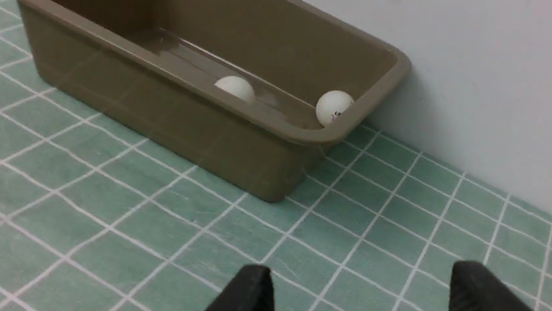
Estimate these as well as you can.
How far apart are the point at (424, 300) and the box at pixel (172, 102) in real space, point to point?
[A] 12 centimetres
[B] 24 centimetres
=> B
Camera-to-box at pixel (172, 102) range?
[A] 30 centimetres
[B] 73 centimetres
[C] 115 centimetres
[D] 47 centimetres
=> D
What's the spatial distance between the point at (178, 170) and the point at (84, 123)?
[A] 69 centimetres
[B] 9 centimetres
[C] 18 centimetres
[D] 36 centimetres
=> B
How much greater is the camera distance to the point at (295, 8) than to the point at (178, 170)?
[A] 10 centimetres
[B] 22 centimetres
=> A
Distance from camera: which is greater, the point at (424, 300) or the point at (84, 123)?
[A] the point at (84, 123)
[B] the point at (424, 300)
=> A
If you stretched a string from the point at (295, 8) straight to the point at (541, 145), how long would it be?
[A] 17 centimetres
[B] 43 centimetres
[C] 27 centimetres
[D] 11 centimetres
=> C
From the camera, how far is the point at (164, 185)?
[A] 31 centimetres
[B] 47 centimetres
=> B
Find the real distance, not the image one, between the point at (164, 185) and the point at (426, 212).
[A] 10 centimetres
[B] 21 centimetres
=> B
